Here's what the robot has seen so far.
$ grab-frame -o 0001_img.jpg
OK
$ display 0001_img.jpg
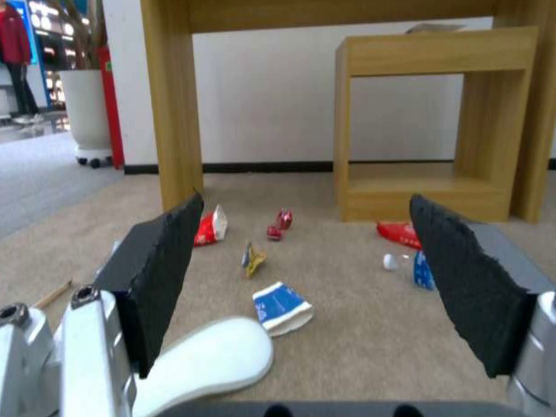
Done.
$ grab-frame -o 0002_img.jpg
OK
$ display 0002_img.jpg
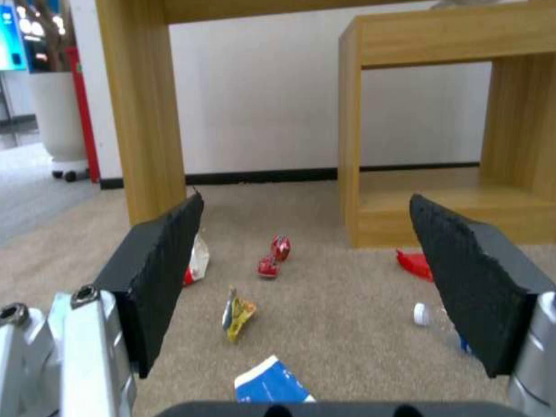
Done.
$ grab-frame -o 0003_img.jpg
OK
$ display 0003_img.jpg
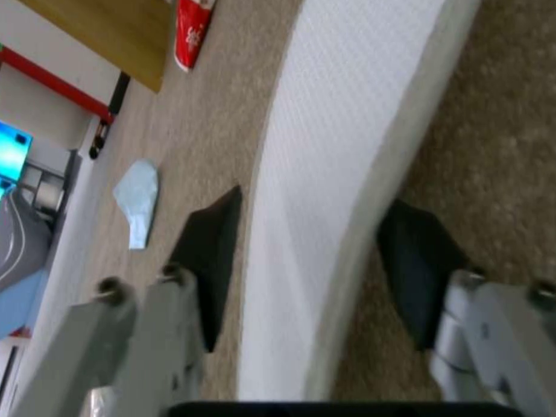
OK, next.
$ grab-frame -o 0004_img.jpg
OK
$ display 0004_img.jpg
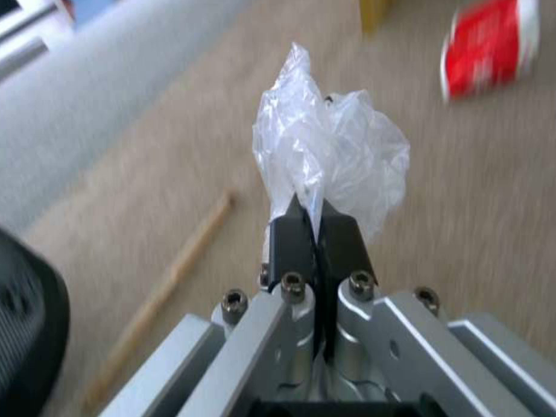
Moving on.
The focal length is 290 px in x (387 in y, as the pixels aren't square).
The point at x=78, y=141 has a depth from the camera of 83.4 cm.
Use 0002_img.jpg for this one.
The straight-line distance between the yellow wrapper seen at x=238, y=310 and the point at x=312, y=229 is 43.3 cm.
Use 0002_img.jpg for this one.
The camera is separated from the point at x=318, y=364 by 50.2 cm.
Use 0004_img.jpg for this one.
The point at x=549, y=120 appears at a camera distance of 32.2 cm.
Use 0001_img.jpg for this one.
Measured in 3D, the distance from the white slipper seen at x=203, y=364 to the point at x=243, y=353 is 6.9 cm.
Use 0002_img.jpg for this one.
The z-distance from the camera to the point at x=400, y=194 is 90.2 cm.
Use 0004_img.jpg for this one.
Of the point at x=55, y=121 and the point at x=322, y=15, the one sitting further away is the point at x=55, y=121.
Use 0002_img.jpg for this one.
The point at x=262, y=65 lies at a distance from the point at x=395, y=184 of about 75.0 cm.
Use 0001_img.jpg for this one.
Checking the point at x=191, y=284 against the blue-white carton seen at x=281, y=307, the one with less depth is the blue-white carton seen at x=281, y=307.
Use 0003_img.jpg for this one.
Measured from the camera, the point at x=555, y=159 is 9.5 cm away.
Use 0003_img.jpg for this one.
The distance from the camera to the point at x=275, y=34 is 28.3 cm.
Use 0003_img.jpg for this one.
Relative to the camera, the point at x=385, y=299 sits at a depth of 12.8 cm.
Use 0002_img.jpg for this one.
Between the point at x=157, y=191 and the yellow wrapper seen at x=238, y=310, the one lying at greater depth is the point at x=157, y=191.
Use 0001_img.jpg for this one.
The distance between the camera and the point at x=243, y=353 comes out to 50.6 cm.
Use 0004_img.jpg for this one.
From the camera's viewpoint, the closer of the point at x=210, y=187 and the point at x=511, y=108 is the point at x=511, y=108.
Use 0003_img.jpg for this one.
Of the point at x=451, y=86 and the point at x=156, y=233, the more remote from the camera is the point at x=156, y=233.
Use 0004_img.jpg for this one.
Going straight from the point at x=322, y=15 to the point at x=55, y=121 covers 98.3 cm.
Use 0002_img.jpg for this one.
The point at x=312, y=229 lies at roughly 96.4 cm from the camera.
